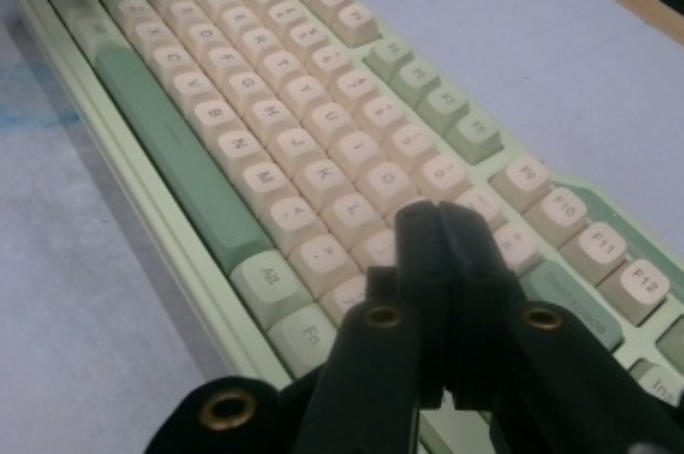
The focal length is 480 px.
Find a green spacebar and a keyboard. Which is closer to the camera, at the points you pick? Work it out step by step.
Green spacebar: pixel (221, 219), depth ≈ 15.7 cm
Keyboard: pixel (276, 121), depth ≈ 18.5 cm
Compare the depths: 15.7 < 18.5
Closer to the camera: green spacebar
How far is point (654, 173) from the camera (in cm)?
26.0
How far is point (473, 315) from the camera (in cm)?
7.7
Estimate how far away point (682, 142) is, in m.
0.282
